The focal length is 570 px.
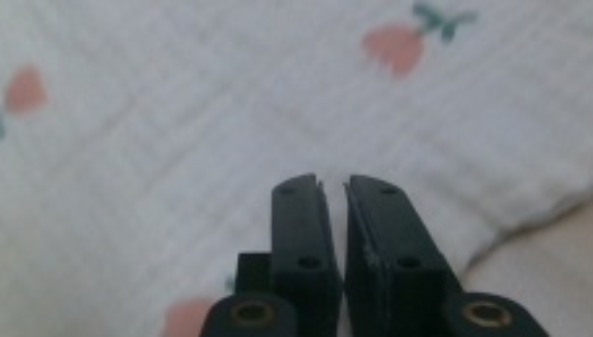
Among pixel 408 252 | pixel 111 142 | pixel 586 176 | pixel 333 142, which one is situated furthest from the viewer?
pixel 111 142

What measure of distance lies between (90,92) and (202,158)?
50mm

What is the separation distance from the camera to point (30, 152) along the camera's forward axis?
0.162m

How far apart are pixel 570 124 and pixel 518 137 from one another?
13 millimetres

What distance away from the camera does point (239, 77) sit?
156 millimetres

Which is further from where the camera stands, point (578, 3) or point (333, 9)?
point (333, 9)

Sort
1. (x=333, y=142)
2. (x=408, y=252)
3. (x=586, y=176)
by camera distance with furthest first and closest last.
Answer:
(x=333, y=142)
(x=586, y=176)
(x=408, y=252)

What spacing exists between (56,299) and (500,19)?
0.124m

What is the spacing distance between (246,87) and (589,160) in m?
0.084

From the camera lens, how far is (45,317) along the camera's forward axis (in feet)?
0.415

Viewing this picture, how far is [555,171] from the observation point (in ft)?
0.358

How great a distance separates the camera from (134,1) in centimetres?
18.2

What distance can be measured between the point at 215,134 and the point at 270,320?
8.4cm

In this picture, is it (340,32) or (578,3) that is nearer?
(578,3)

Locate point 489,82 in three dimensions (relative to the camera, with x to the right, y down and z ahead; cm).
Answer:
(4.4, -1.9, 13.0)

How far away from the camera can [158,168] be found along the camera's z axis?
14.3 centimetres

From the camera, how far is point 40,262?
0.446 feet

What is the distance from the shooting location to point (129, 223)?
0.135 m

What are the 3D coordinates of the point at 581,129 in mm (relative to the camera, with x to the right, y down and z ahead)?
(59, -8, 118)

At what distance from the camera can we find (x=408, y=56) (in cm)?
14.3

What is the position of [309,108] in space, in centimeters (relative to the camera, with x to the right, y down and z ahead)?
(0.3, -1.5, 14.2)

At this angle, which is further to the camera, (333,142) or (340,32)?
(340,32)

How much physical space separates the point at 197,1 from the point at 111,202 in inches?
2.78
